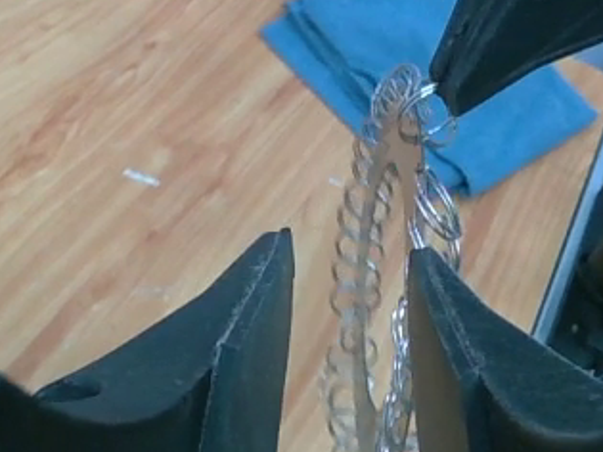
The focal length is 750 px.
From where the picture was taken, the point at (330, 73) is about 62.8 centimetres away.
Between the point at (330, 73) and the point at (205, 198), the distance is 16.7 centimetres.
Measured point to point, the point at (314, 169) and the point at (159, 2) are 21.1 centimetres apart.
